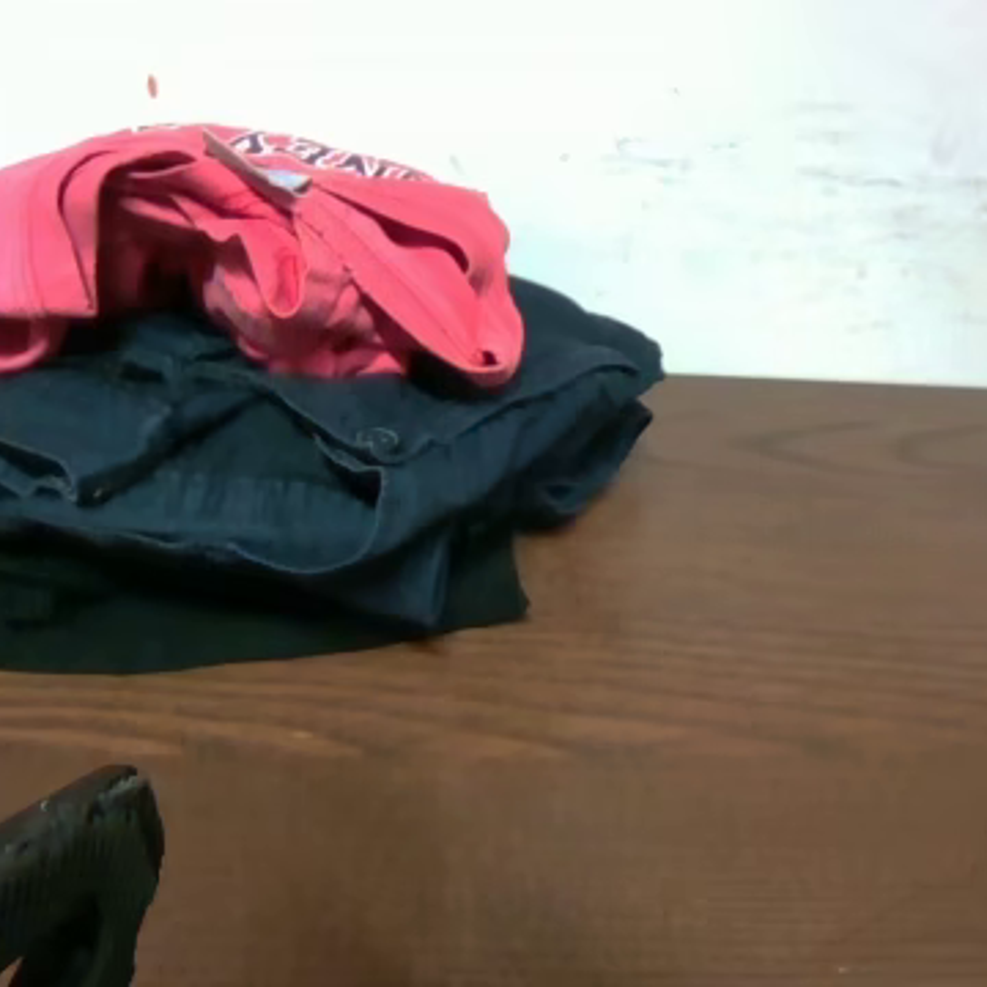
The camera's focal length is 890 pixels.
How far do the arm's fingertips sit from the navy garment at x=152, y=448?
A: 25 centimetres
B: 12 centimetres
A
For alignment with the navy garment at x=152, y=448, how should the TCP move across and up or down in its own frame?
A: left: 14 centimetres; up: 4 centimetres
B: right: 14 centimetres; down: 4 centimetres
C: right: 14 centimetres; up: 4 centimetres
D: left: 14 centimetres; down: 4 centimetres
D
